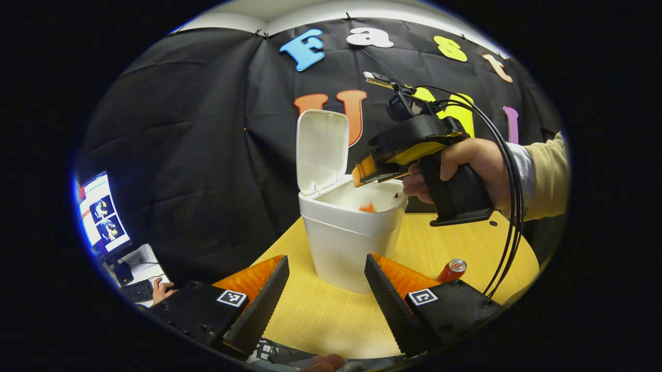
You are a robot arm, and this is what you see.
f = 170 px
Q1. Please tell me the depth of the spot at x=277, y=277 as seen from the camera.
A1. 0.102 metres

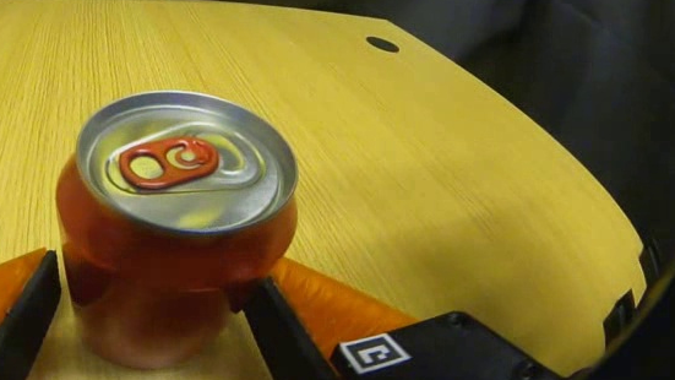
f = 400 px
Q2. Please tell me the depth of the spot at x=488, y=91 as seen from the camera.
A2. 0.534 metres

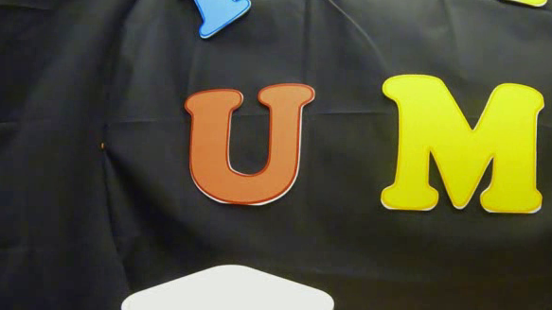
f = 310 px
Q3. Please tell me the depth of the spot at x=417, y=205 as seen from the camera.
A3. 0.506 metres

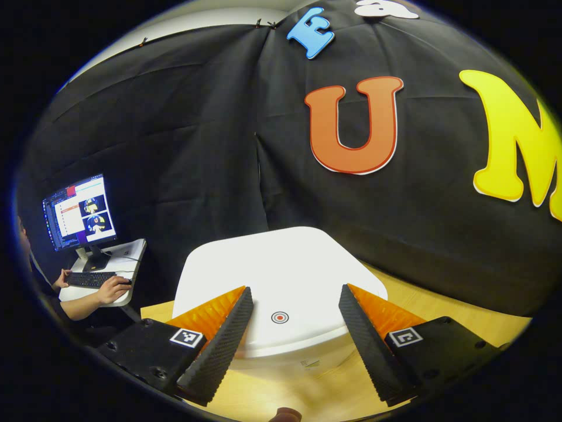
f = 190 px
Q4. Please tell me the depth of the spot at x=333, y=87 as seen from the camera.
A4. 0.387 metres

